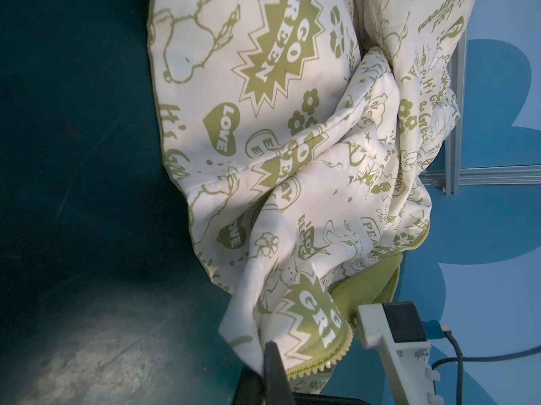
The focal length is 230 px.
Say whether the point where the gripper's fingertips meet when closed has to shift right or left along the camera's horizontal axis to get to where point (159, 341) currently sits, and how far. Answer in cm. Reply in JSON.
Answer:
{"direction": "left", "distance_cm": 5.6}

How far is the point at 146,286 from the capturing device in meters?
0.110

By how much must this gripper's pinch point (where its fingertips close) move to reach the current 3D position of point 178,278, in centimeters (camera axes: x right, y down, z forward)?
(-4.7, -1.8, 3.5)

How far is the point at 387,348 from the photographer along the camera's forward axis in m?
0.174

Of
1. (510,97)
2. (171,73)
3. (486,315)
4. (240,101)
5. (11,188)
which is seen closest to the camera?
(11,188)

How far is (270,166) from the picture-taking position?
0.133 m

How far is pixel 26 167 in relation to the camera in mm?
78

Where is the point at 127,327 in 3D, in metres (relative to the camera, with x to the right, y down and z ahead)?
(-0.070, 0.057, 0.103)

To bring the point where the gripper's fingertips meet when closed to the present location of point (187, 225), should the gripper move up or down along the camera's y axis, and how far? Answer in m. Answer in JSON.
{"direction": "up", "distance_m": 0.046}

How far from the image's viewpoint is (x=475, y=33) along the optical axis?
0.437 metres

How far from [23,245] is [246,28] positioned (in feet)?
0.442

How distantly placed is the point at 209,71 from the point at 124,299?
0.377 feet

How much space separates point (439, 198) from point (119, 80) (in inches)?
34.26

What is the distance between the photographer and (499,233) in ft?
2.078

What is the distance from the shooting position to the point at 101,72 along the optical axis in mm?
95

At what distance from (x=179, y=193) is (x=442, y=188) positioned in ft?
2.778

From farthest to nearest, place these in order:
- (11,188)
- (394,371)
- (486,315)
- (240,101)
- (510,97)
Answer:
(486,315) → (510,97) → (394,371) → (240,101) → (11,188)

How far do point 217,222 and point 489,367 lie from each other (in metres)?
0.775

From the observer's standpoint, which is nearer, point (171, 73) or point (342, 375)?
point (171, 73)

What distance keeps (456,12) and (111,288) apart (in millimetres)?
392

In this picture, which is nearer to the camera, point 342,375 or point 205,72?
point 205,72

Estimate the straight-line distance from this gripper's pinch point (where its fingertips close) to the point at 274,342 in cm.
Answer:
0.9

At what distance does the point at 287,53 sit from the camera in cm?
14.8

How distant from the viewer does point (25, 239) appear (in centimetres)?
7.7

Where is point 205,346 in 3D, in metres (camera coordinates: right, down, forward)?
(-0.043, 0.088, 0.139)

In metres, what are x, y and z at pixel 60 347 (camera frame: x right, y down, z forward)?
(-0.086, 0.055, 0.084)
